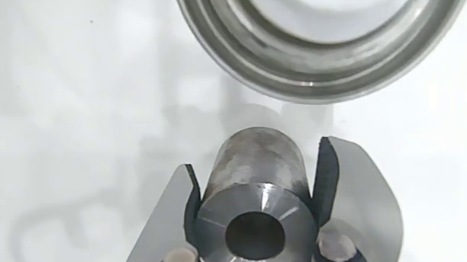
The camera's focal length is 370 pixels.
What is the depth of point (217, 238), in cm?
10.0
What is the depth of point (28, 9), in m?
0.145
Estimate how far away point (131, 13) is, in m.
0.144
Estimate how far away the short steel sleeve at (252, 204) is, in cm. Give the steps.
Actual size ≈ 3.0 cm
Edge pixels: (204, 192), (314, 220)
Size in pixels = √((314 − 204)² + (220 − 192)²) = 114 px
Depth = focal length × actual size / size in pixels = 370 × 3.0 / 114 = 9.7 cm
